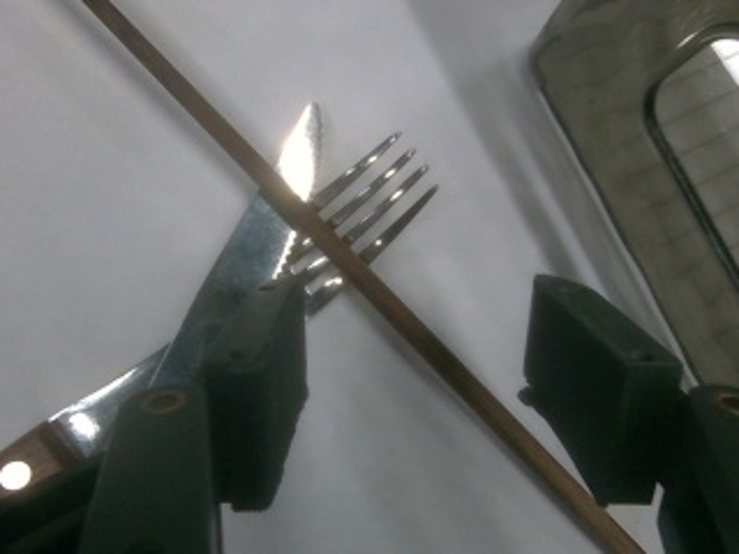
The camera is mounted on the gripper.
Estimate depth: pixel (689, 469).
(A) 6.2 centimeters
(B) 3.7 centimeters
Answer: A
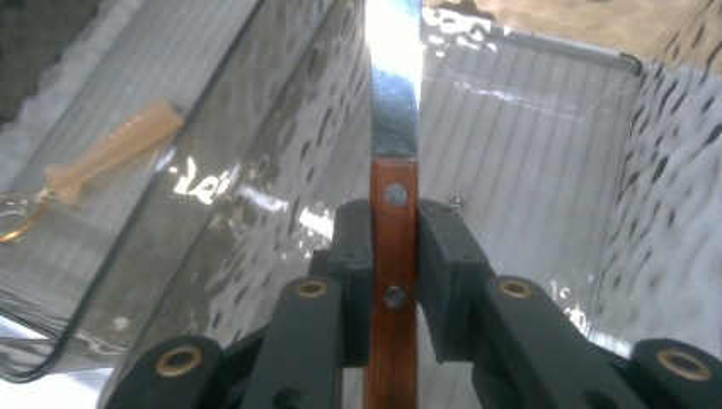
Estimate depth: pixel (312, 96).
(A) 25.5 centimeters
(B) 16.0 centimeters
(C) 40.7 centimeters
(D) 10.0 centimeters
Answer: B
